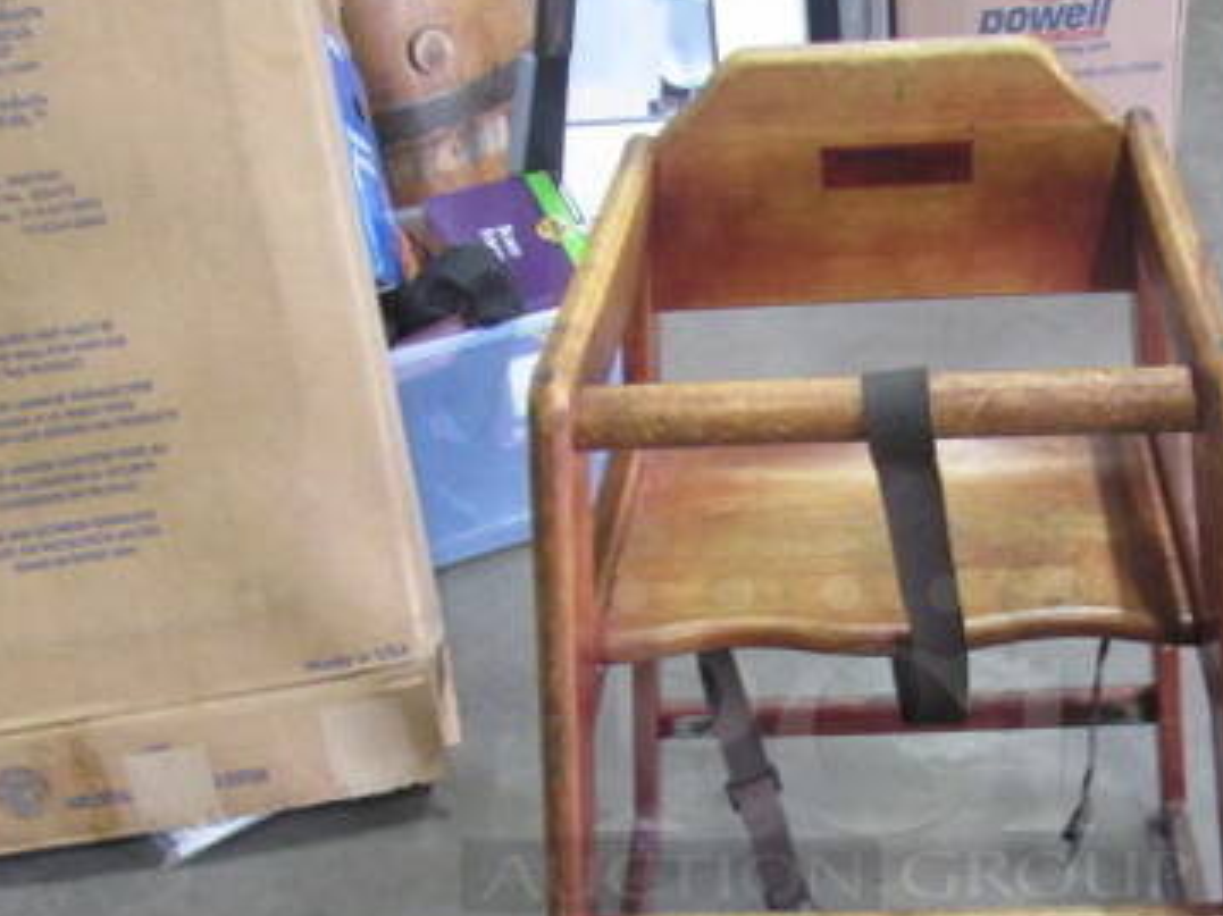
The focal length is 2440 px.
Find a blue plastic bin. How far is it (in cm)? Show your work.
Pixel: (471, 434)
Endpoints: (465, 556), (478, 332)
Span in pixels = sqrt((478 - 465)**2 + (556 - 332)**2) = 224 px
True span ~ 22.9 cm
Distance = focal length * true span / span in pixels = 2440 * 22.9 / 224 = 249.4 cm
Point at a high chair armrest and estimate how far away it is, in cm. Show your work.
Pixel: (846, 410)
Endpoints: (574, 417), (1194, 396)
Span in pixels = sqrt((1194 - 574)**2 + (417 - 396)**2) = 620 px
True span ~ 37.4 cm
Distance = focal length * true span / span in pixels = 2440 * 37.4 / 620 = 147.2 cm
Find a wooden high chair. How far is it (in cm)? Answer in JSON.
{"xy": [809, 522], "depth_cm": 172.6}
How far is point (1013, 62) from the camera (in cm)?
172.5
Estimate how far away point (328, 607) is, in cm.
206.0
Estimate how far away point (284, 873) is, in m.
2.118
